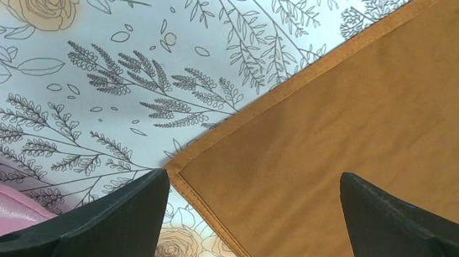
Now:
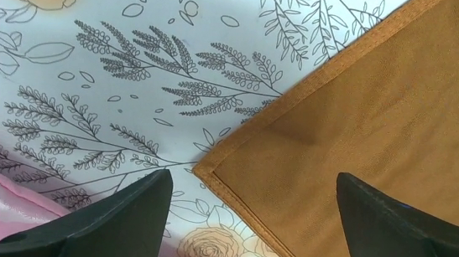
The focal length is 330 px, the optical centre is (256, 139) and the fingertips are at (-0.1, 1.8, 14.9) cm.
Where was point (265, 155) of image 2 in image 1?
[225, 162]
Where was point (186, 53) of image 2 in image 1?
[163, 74]
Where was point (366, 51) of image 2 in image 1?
[312, 78]
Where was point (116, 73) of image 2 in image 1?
[100, 87]
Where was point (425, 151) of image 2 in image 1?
[357, 163]
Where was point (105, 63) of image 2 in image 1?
[91, 78]
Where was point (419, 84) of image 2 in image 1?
[353, 108]
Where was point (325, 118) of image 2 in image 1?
[277, 131]
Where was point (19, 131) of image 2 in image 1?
[3, 134]
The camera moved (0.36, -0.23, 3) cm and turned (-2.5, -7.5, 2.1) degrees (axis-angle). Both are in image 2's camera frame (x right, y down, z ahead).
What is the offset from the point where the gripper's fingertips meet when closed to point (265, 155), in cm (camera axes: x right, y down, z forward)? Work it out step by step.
Same point in image 1: (225, 162)
Lens distortion: small
With the camera's turn undone = (225, 162) rotated by (2.5, 7.5, -2.1) degrees = (269, 148)
Shift in y = 148 - 155 = -7 px, too small to triangulate
Depth by eye ≈ 17.0 cm
Right of the camera = (x - centre x) * depth / focal length = (265 - 256) * 17.0 / 330 = 0.5 cm
Down from the camera = (y - centre y) * depth / focal length = (155 - 139) * 17.0 / 330 = 0.8 cm
From the fingertips = (right, down, depth) - fingertips = (0.5, 0.8, 17.0) - (-0.1, 1.8, 14.9) = (0.6, -1.0, 2.1) cm
Is that point where the fingertips would close? no
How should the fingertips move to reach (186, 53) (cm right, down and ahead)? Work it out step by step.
Same point in image 1: (163, 74)
Lens distortion: small
With the camera's turn undone = (163, 74) rotated by (2.5, 7.5, -2.1) degrees = (205, 64)
Shift in x = 205 - 186 = 19 px
Pixels from centre = 205 - 256 = -51 px
Depth = (focal length * move right - pixels from centre * move ahead) / shift = (330 * 0.36 - (-51) * 3) / 19 = (118.8 - (-153)) / 19 = 271.8 / 19 = 14.3 cm
Right of the camera = (x - centre x) * depth / focal length = (186 - 256) * 14.3 / 330 = -3.0 cm
Down from the camera = (y - centre y) * depth / focal length = (53 - 139) * 14.3 / 330 = -3.7 cm
From the fingertips = (right, down, depth) - fingertips = (-3.0, -3.7, 14.3) - (-0.1, 1.8, 14.9) = (-2.9, -5.5, -0.6) cm
Is that point where the fingertips would close? no
